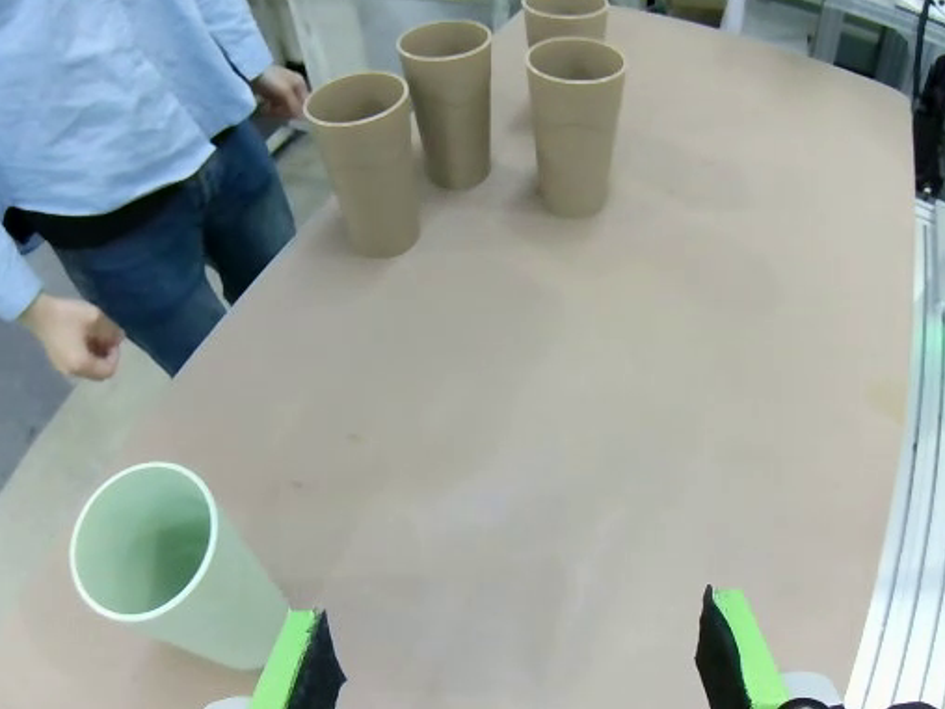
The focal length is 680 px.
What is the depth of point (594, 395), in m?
0.525
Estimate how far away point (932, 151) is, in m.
1.740
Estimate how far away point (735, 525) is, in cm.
45.2
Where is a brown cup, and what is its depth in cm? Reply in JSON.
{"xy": [452, 144], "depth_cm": 62.1}
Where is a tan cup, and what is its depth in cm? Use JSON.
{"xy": [382, 175], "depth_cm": 54.7}
